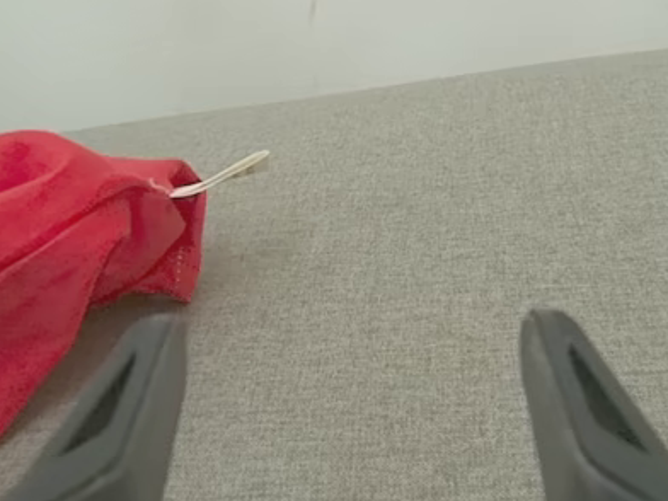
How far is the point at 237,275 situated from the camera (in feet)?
0.941

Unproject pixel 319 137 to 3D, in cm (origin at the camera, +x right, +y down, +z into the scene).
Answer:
(-0.6, -5.1, 38.1)

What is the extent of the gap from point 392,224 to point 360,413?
0.093m

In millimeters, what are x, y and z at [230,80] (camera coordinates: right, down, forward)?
(-77, -128, 643)

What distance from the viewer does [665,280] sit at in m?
0.235

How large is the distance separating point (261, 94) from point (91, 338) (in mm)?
398

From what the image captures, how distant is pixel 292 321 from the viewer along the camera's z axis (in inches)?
10.14

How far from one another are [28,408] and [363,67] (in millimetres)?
426

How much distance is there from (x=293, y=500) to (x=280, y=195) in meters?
0.158

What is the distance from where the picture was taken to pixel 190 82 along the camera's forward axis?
64.9 centimetres

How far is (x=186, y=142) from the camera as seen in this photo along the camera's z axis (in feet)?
1.355

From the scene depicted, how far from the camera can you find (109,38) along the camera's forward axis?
64.2 cm

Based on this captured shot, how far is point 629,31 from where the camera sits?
574mm

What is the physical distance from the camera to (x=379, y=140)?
1.195ft

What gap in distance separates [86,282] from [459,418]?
112 millimetres

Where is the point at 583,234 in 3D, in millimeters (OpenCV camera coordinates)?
(81, -5, 263)

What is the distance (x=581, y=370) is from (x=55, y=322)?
0.594 feet

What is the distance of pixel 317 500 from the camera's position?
19.9 cm
